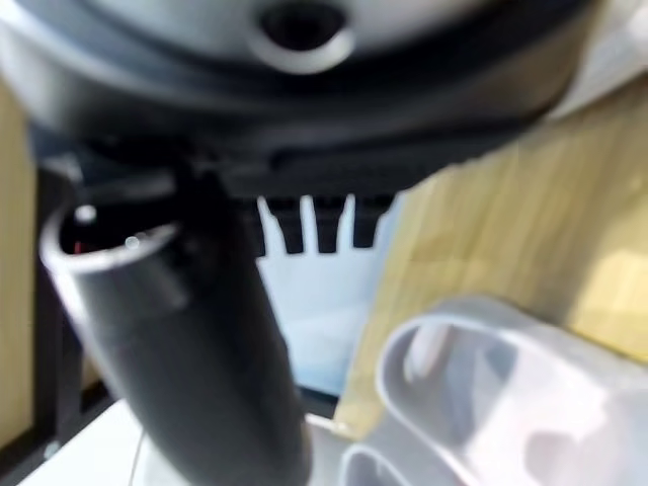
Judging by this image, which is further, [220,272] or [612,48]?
[612,48]

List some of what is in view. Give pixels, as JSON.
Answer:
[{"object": "wooden shoe rack", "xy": [506, 213]}, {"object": "grey slipper", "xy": [506, 396]}]

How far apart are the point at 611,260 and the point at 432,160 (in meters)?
0.136

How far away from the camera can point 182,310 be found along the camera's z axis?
0.067m

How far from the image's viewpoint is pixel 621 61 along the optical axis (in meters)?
0.126

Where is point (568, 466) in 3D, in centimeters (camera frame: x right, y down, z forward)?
(11.5, 10.0, 13.9)

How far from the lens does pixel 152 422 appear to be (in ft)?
0.251

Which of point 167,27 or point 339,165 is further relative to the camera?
point 339,165

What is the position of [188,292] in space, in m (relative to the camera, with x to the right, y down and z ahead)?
(-0.030, 0.009, 0.067)

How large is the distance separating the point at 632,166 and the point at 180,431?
0.204 meters

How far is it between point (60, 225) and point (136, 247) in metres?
0.020

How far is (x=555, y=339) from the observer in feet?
0.476

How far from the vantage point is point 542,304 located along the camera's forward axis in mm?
167

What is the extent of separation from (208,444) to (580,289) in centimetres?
17.6

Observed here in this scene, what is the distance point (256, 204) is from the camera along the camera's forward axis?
0.413 feet

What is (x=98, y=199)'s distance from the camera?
5.9 centimetres

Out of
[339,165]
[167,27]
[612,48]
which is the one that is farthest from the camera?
[612,48]

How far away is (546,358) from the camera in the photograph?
14.5 cm
